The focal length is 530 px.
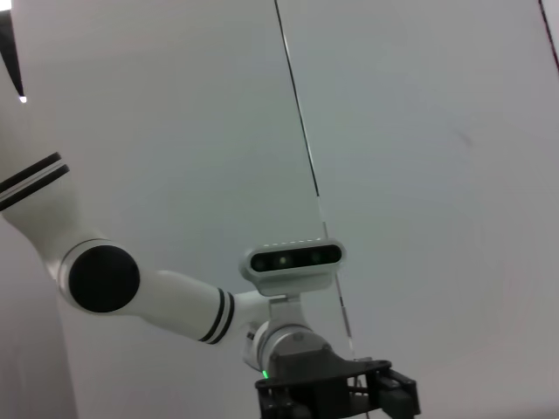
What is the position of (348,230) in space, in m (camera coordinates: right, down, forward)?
(0.090, 0.029, 0.749)

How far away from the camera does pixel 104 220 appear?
28.85 inches

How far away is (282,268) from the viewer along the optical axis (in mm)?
481

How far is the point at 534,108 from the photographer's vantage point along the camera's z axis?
2.575ft

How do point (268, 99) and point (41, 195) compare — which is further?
point (268, 99)

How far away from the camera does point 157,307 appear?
1.566 feet

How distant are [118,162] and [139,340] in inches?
9.72

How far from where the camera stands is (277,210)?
2.451 ft

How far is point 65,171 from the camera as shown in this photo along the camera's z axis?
441mm

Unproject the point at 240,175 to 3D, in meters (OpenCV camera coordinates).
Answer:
(-0.064, -0.051, 0.751)

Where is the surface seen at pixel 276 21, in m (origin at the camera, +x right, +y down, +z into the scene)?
(-0.013, -0.280, 0.786)

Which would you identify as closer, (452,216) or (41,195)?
(41,195)

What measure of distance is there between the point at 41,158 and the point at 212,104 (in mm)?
367

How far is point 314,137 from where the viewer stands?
763mm

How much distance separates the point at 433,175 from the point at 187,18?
0.425 meters

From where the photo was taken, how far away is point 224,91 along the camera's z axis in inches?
30.17

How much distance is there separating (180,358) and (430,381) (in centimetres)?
34.3

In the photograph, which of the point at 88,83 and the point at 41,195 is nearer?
the point at 41,195

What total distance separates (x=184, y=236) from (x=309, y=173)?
19.8cm

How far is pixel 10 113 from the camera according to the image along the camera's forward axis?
0.416m

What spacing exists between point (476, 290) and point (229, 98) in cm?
44.5
